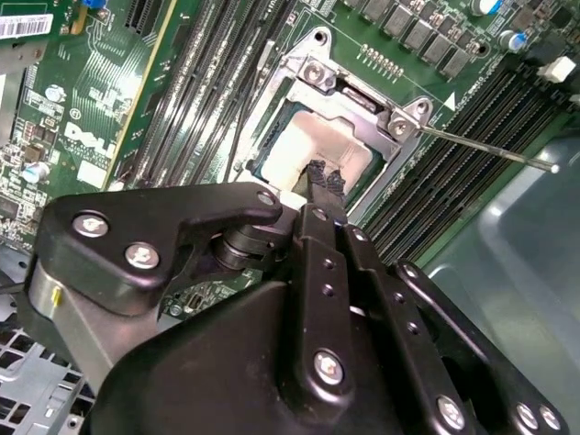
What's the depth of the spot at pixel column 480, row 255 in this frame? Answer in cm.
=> 18.3
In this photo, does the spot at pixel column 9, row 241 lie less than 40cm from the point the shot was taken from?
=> Yes.
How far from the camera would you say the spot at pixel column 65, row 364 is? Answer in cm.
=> 24.1
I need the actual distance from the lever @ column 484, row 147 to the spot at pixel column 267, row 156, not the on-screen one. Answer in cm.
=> 9.3
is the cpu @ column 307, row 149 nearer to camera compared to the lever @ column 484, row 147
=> No.
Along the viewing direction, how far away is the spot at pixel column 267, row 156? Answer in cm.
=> 17.6
